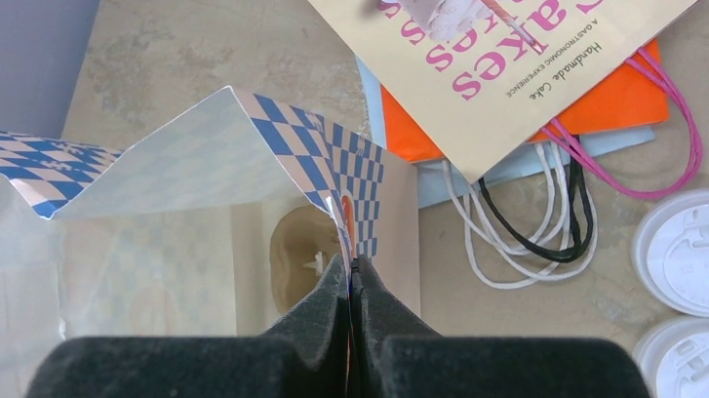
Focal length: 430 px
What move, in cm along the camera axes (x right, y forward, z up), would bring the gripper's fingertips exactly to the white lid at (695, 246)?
(23.6, 13.9, -0.3)
